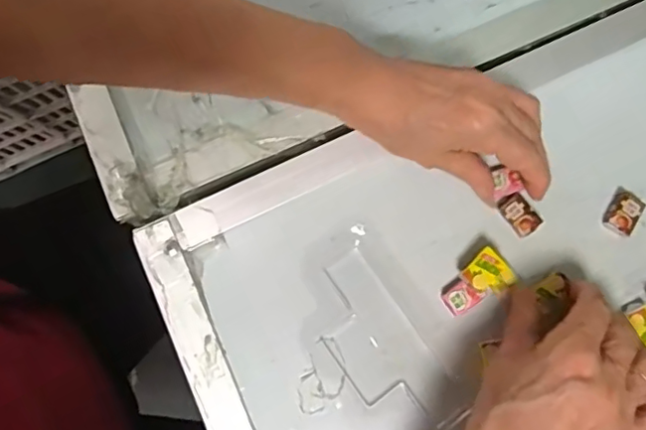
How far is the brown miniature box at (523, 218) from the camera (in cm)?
36.8
